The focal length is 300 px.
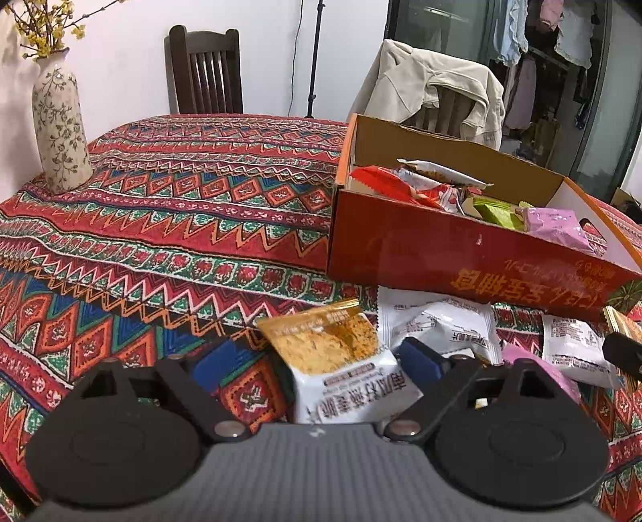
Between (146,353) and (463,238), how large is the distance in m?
0.20

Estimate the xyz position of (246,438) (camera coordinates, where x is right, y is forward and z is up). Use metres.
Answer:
(-0.016, 0.057, -0.037)

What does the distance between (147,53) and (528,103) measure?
3496 millimetres

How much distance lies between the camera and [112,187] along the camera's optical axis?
28.4 centimetres

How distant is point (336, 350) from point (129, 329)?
0.13m

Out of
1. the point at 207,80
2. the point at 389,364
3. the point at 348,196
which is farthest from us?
the point at 207,80

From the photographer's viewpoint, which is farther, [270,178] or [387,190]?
[270,178]

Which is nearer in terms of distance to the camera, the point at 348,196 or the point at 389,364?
the point at 389,364

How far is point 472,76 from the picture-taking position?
82.5 cm

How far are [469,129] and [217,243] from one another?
107.6cm

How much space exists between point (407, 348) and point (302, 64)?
1.71m

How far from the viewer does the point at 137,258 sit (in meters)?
0.20

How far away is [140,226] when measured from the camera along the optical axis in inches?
9.38

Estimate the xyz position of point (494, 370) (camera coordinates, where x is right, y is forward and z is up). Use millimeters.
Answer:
(58, 83, -34)

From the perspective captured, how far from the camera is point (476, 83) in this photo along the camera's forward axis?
828mm

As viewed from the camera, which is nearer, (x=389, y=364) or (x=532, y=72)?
(x=389, y=364)

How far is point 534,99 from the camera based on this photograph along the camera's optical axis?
2281 millimetres

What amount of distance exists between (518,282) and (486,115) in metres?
1.03

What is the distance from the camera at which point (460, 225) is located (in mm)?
160

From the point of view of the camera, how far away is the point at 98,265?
0.19 metres

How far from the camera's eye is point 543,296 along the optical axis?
18.5 centimetres

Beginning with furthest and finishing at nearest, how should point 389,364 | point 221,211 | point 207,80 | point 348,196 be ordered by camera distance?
point 207,80
point 221,211
point 348,196
point 389,364

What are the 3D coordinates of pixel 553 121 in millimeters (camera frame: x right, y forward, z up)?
(2917, 2534, 1814)
